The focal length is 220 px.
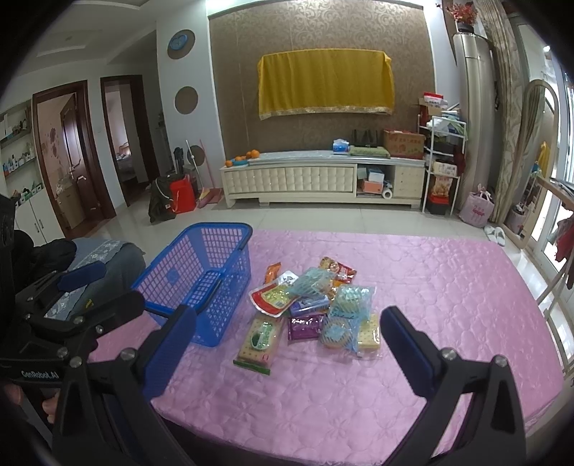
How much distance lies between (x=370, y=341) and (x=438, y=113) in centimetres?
175.0

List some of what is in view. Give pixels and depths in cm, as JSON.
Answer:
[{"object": "long cream TV cabinet", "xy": [290, 179], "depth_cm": 161.2}, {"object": "yellow cloth", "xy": [324, 84], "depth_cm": 137.9}, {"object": "pink quilted cover", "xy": [430, 286], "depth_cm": 39.9}]

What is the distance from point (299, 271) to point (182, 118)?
204.5 centimetres

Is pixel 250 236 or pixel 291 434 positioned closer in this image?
pixel 291 434

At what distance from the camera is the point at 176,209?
5.962 ft

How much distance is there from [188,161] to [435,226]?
225.1cm

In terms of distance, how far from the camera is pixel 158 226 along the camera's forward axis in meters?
1.712

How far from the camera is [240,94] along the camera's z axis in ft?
5.153

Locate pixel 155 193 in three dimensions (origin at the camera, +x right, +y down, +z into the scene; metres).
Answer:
(-1.164, -0.455, 1.640)

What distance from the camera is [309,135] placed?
1.704 metres

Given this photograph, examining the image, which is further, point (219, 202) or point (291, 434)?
point (219, 202)

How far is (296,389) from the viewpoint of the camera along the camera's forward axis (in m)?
0.274

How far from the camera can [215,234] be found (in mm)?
471

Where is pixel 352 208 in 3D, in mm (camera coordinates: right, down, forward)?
(489, -279, 1619)

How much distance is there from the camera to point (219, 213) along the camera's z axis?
69.04 inches

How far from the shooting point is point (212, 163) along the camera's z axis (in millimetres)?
1933

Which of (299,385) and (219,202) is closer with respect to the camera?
(299,385)

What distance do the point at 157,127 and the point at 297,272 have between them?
3.151 metres
